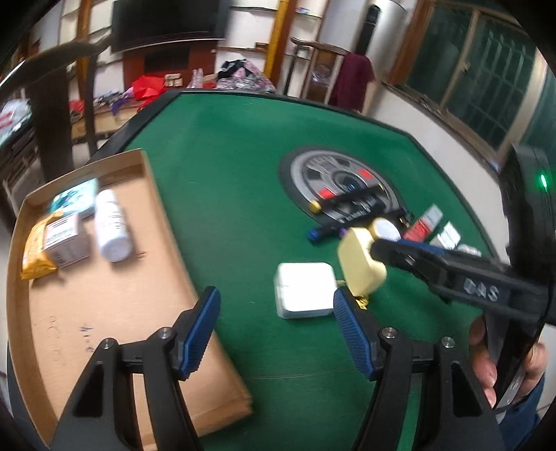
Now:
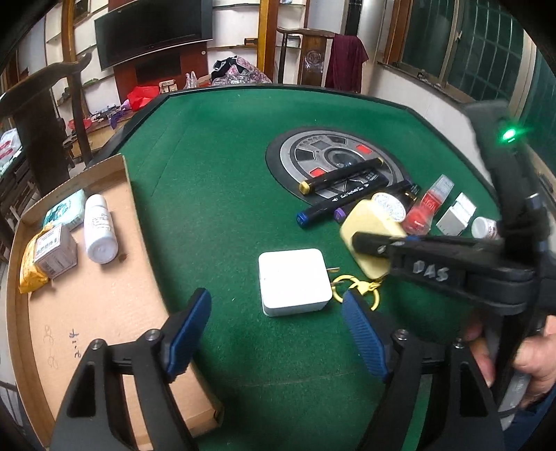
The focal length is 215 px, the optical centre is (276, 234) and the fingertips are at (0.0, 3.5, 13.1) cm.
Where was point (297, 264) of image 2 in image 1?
[311, 275]
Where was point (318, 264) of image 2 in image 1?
[328, 276]
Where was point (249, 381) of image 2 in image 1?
[265, 374]
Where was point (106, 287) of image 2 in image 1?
[120, 284]
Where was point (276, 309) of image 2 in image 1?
[293, 312]
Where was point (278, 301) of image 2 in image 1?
[297, 306]
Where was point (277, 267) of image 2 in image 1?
[296, 276]
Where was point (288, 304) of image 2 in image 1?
[304, 308]
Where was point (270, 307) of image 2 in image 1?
[289, 310]
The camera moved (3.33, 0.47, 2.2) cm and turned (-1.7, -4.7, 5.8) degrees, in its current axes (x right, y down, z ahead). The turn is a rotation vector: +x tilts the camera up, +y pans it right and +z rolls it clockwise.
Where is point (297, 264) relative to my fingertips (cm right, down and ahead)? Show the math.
In image 1: (311, 275)
Lens distortion: small
Without the rotation = (311, 275) rotated by (1.7, 4.7, -5.8) degrees = (333, 264)
Shift in x = 333 - 297 = 36 px
Pixels from centre = 333 - 276 = 57 px
Depth = (focal length × move right - pixels from centre × move ahead) / shift = (215 × 3.33 - 57 × 2.2) / 36 = (715.95 - 125.4) / 36 = 590.55 / 36 = 16.4 cm
Right of the camera = (x - centre x) × depth / focal length = (297 - 276) × 16.4 / 215 = 1.6 cm
Down from the camera = (y - centre y) × depth / focal length = (264 - 234) × 16.4 / 215 = 2.3 cm
From the fingertips = (right, down, depth) - fingertips = (1.6, 2.3, 16.4) - (0.0, 3.5, 13.1) = (1.6, -1.2, 3.3) cm
Would the fingertips close on that exact spot? no
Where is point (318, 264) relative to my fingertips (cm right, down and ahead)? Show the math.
In image 1: (328, 276)
Lens distortion: small
Without the rotation = (328, 276) rotated by (1.7, 4.7, -5.8) degrees = (351, 264)
Shift in x = 351 - 318 = 33 px
Pixels from centre = 351 - 276 = 75 px
Depth = (focal length × move right - pixels from centre × move ahead) / shift = (215 × 3.33 - 75 × 2.2) / 33 = (715.95 - 165) / 33 = 550.95 / 33 = 16.7 cm
Right of the camera = (x - centre x) × depth / focal length = (318 - 276) × 16.7 / 215 = 3.3 cm
Down from the camera = (y - centre y) × depth / focal length = (264 - 234) × 16.7 / 215 = 2.3 cm
From the fingertips = (right, down, depth) - fingertips = (3.3, 2.3, 16.7) - (0.0, 3.5, 13.1) = (3.3, -1.2, 3.6) cm
Would the fingertips close on that exact spot? no
